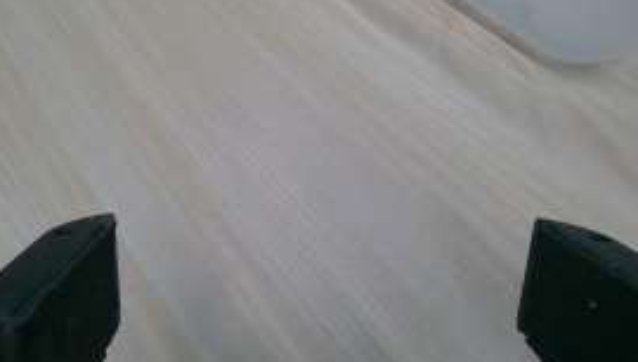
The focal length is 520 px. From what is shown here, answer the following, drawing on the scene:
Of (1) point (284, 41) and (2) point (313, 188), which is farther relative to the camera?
(1) point (284, 41)

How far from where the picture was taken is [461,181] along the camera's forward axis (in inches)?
6.65

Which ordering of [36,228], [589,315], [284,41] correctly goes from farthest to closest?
[284,41]
[36,228]
[589,315]

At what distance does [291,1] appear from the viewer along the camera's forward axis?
212 mm

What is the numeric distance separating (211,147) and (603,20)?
13.3 centimetres

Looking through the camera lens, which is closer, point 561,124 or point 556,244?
point 556,244

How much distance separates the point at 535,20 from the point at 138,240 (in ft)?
0.507

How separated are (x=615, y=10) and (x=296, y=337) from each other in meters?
0.141

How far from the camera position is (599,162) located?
0.177 m

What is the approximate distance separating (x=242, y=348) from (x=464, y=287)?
6.5 centimetres

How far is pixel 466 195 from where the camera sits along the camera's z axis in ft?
0.545

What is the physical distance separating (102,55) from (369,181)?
0.111 m

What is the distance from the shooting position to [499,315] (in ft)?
0.476

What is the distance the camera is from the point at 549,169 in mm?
174

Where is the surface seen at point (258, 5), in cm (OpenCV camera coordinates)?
(-2.5, -7.1, 20.9)

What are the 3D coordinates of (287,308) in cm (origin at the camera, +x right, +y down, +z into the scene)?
(-0.9, 3.5, 14.1)

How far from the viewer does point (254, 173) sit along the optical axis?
165 mm

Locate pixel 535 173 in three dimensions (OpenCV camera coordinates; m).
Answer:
(0.069, -0.002, 0.173)

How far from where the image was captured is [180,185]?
0.525 feet

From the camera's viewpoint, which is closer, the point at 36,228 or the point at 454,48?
the point at 36,228

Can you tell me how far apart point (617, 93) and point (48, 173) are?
199mm

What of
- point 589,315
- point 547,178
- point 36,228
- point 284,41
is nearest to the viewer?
point 589,315

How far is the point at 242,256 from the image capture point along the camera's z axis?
5.85 inches
